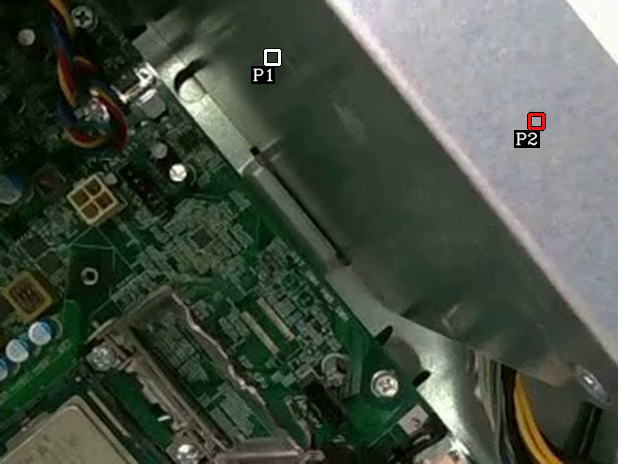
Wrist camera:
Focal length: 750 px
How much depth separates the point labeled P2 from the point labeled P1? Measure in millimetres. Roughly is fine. 39 millimeters
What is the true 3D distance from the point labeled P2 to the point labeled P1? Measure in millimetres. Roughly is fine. 50 millimeters
